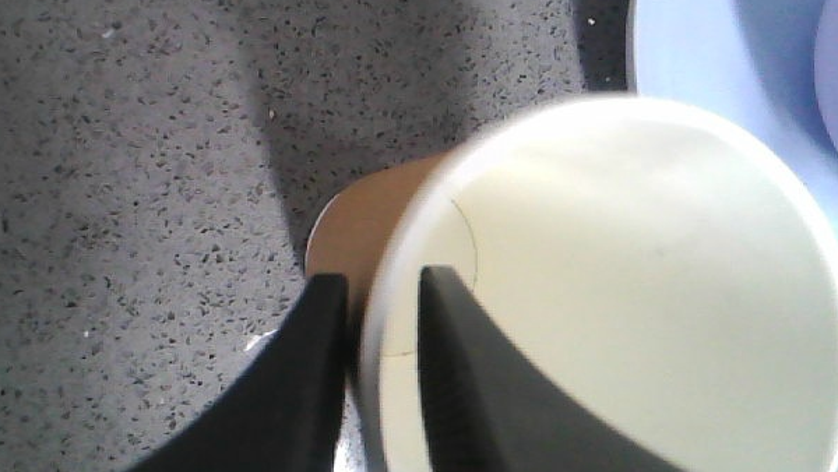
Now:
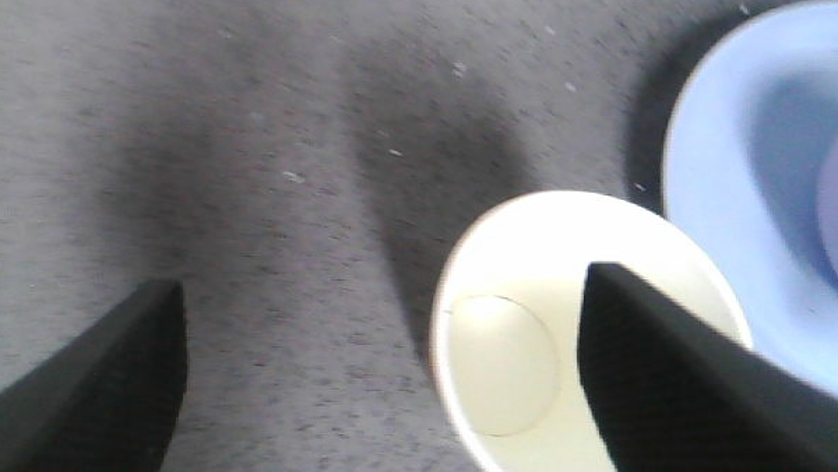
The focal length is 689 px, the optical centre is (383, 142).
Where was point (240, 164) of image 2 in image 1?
[15, 12]
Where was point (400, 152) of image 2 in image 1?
out of view
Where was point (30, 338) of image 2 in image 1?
out of view
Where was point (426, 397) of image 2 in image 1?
hidden
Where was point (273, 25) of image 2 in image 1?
out of view
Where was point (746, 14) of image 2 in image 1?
out of view
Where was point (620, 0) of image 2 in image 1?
out of view
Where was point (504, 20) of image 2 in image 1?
out of view
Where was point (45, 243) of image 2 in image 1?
out of view
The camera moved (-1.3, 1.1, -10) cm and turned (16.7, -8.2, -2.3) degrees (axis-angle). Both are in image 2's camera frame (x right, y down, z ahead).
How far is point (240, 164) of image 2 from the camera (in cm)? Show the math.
Same point in image 1: (15, 12)
Lens distortion: small
Without the rotation = (15, 12) rotated by (-16.7, 8.2, 2.3) degrees = (139, 205)
Parallax in x = 139 - 240 = -101 px
Pixels from centre = 139 - 383 = -244 px
Depth = (focal length · move right - pixels from centre · move ahead) / parallax = (689 · (-1.3) - (-244) · (-10)) / (-101) = (-895.7 - 2440) / (-101) = -3335.7 / (-101) = 33.0 cm
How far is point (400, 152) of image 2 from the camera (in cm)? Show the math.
Same point in image 1: out of view, so can't triangulate
Estimated depth ≈ 34.2 cm
